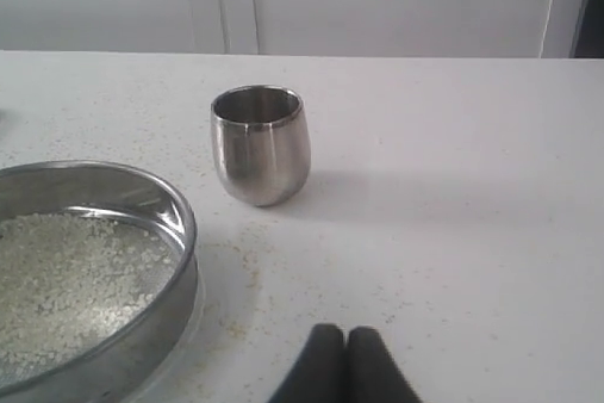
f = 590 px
Question: How much is the width of the small rounded steel cup?
1) 103 mm
2) 149 mm
3) 71 mm
Answer: 3

Question: What depth does the camera see the round steel sieve at?
1) 379 mm
2) 38 mm
3) 175 mm
4) 81 mm
Answer: 1

